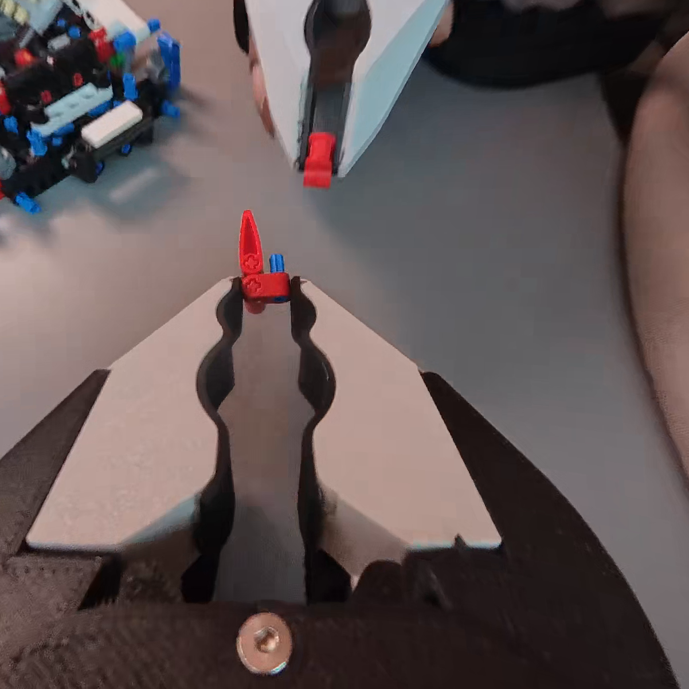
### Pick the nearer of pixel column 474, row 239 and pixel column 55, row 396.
pixel column 55, row 396

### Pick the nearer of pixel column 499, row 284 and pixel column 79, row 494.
pixel column 79, row 494

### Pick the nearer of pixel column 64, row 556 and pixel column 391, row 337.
pixel column 64, row 556

